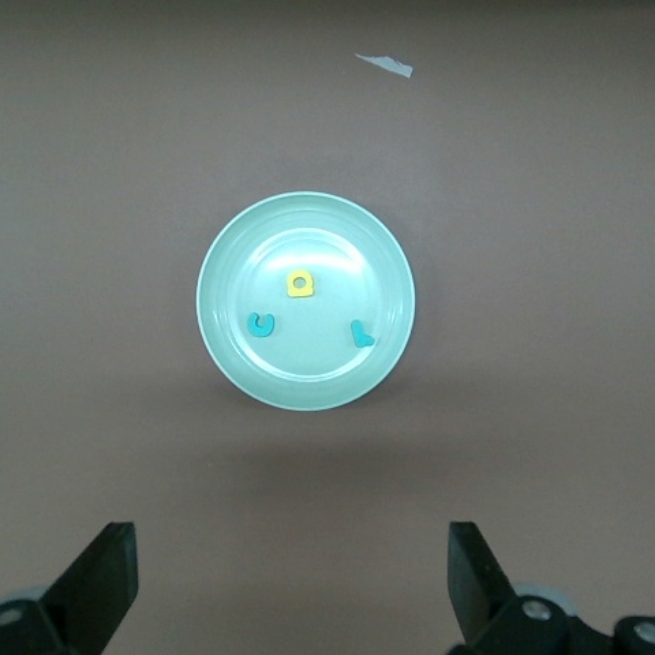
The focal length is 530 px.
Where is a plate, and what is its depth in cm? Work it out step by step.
Position in the image: (306, 287)
Endpoints: (228, 224), (383, 378)
Span in pixels = √((383 - 228)² + (378 - 224)²) = 218 px
Actual span ≈ 19.8 cm
Distance = focal length · actual span / span in pixels = 530 · 19.8 / 218 = 48.1 cm
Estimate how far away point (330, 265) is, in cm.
49.5
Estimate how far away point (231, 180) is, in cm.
49.6
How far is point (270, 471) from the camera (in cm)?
51.5
